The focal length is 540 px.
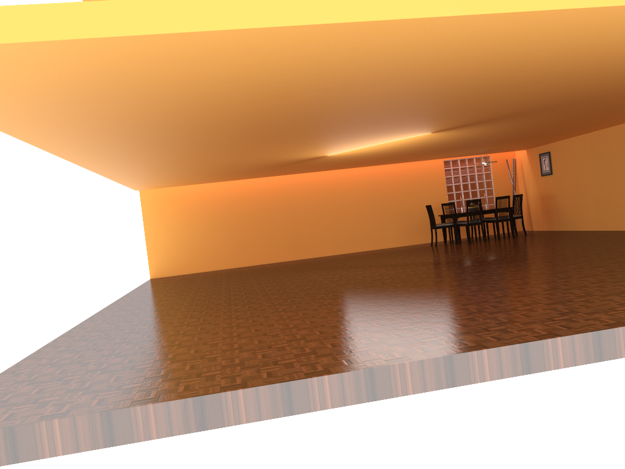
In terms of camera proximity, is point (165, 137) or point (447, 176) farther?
point (447, 176)

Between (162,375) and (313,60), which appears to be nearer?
(162,375)

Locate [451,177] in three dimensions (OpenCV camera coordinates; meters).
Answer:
(3.00, -1.23, 11.64)

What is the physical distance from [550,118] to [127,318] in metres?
5.67

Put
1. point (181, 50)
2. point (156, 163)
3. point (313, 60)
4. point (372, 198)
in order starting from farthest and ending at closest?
point (372, 198) > point (156, 163) > point (313, 60) > point (181, 50)

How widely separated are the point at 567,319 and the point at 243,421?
2.00m

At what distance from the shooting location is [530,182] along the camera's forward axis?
11.4m

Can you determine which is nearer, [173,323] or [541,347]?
[541,347]

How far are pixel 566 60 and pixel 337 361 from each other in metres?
2.82

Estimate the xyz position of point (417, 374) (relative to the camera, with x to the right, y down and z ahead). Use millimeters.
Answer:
(533, 705, 2738)

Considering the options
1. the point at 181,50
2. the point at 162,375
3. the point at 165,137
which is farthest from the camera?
the point at 165,137

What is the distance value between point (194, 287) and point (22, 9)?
5701 millimetres

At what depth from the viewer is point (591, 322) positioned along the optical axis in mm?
3099

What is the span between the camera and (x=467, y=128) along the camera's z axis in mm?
7022

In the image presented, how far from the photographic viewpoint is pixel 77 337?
4.69 meters

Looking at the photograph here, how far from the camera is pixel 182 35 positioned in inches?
101

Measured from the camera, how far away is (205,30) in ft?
8.40

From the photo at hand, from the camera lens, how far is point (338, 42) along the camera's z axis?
296 cm

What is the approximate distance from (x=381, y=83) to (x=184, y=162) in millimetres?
3719

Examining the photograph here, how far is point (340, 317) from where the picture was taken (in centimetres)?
415

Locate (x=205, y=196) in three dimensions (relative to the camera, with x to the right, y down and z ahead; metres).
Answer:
(-2.13, -0.75, 10.81)

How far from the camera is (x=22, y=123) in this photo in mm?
3945

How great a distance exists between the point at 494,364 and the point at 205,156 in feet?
15.9
